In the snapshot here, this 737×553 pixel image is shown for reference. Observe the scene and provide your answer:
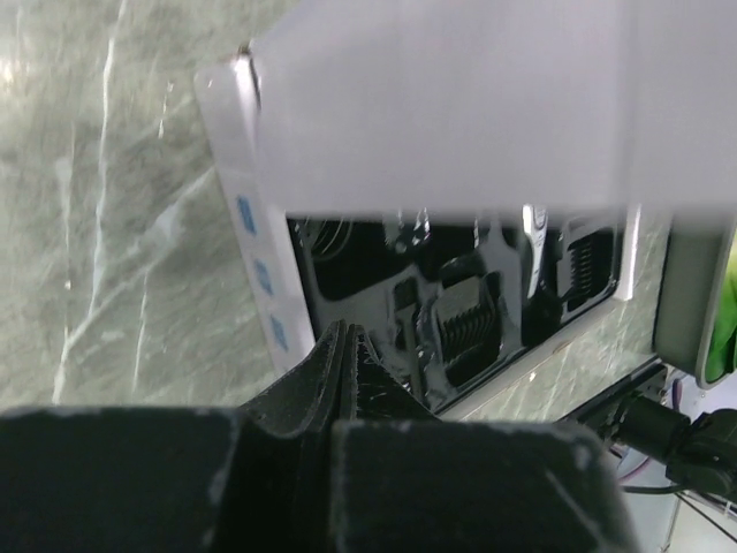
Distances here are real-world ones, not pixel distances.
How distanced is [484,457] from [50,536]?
0.096ft

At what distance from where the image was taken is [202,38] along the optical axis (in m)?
0.191

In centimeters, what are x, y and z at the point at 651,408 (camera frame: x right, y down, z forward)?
(32.8, 14.9, 51.4)

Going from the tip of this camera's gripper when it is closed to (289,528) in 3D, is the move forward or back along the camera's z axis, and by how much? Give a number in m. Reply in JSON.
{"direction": "back", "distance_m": 0.091}

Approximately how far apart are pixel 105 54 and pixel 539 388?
41.6cm

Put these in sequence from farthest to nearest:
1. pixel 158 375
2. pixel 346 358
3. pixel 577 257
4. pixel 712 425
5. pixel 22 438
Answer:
pixel 712 425
pixel 577 257
pixel 158 375
pixel 346 358
pixel 22 438

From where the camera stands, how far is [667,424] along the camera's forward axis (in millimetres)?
492

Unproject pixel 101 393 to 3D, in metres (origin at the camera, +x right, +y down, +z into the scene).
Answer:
(-0.122, 0.052, 0.205)

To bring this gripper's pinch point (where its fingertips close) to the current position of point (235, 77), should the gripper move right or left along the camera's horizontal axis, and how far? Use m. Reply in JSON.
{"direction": "left", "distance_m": 0.037}

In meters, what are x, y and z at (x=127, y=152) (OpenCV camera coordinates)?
(-0.100, -0.053, 0.187)

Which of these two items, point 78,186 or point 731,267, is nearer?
point 78,186

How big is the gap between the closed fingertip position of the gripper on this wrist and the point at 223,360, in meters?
0.113

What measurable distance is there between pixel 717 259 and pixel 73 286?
56.2 centimetres

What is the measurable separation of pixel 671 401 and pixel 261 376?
657 millimetres

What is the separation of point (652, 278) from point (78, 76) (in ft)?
1.832

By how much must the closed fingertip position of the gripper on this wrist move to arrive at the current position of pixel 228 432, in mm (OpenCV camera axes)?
(-5, -6, -115)

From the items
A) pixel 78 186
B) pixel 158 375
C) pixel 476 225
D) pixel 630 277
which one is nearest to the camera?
pixel 78 186

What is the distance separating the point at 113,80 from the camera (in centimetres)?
17.7

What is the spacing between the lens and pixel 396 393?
0.290ft

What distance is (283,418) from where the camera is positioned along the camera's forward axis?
0.073m

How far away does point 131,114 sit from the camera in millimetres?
184

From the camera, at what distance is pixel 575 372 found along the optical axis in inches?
18.15

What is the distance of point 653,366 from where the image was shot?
576 millimetres

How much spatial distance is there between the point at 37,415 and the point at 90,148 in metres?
0.179

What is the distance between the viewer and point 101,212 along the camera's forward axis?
0.612 feet

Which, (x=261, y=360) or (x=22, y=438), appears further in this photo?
(x=261, y=360)

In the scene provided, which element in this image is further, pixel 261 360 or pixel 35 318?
pixel 261 360
